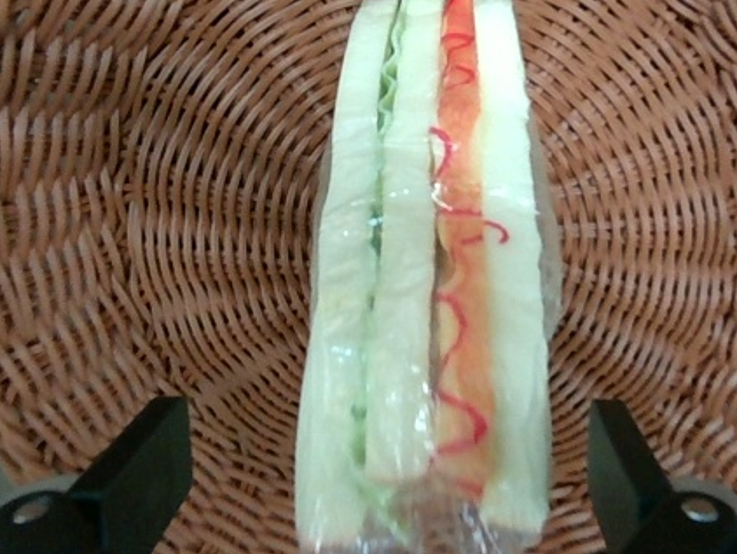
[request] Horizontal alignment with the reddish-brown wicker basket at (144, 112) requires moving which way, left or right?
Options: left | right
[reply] left
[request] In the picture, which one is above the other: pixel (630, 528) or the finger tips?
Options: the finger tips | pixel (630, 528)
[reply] the finger tips
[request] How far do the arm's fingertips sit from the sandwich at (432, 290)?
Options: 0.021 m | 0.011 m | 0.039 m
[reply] 0.039 m
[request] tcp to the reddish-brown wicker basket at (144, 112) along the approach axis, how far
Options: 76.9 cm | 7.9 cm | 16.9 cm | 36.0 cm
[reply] 7.9 cm
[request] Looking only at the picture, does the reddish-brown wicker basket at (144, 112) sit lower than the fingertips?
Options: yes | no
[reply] no
